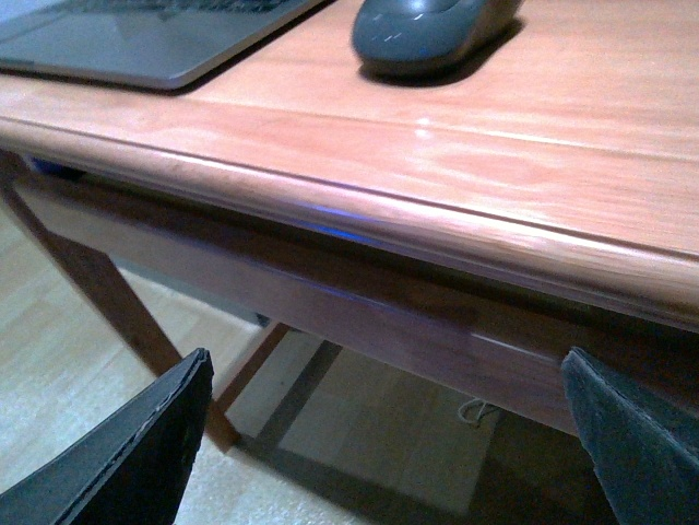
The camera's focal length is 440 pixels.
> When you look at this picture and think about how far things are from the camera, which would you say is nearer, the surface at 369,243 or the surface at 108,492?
the surface at 108,492
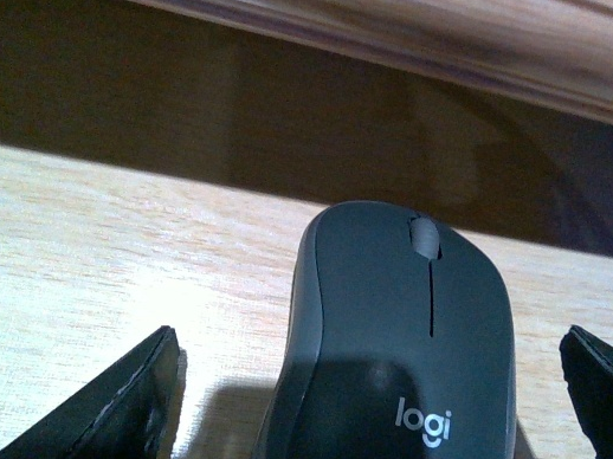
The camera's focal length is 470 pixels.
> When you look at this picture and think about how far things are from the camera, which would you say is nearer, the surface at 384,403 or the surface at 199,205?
the surface at 384,403
